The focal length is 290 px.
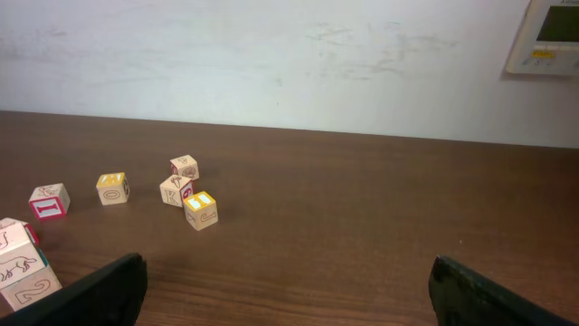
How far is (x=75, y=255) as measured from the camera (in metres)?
0.319

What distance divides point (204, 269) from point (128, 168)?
26.9 centimetres

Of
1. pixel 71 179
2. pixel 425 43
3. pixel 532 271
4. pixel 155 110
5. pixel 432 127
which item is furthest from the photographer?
pixel 155 110

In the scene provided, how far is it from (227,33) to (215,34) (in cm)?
2.4

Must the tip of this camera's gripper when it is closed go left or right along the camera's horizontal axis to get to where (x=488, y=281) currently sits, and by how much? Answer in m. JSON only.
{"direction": "right", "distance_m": 0.051}

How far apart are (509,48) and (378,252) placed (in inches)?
18.13

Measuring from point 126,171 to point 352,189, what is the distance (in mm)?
363

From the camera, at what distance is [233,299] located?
0.915ft

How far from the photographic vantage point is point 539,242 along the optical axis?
0.360 meters

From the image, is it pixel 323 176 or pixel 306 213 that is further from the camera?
pixel 323 176

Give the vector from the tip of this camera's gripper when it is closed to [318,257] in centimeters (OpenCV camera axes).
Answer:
(3.6, 7.2, 23.3)

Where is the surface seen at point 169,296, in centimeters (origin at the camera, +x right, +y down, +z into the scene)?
(-11.2, 12.9, 27.9)

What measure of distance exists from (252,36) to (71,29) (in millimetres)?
378

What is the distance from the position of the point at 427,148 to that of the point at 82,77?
0.749 metres

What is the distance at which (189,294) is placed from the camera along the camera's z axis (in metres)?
0.281

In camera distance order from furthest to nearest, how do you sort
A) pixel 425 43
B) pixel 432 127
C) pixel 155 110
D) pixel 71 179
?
1. pixel 155 110
2. pixel 432 127
3. pixel 425 43
4. pixel 71 179

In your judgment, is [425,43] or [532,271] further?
[425,43]

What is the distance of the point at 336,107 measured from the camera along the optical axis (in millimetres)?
610

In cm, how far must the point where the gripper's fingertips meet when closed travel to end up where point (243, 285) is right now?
22.1

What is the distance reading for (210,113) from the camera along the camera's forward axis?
0.650 metres

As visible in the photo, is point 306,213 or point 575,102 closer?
point 306,213

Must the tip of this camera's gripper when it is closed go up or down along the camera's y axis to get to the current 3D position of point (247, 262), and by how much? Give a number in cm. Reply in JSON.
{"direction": "down", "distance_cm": 7.4}

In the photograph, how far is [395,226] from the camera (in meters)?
0.378

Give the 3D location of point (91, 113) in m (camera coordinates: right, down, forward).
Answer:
(-0.457, -0.113, 0.682)

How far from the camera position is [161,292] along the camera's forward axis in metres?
0.282

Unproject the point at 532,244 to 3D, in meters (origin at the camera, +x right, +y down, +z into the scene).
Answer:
(0.301, 0.102, 0.356)

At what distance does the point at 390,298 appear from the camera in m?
0.285
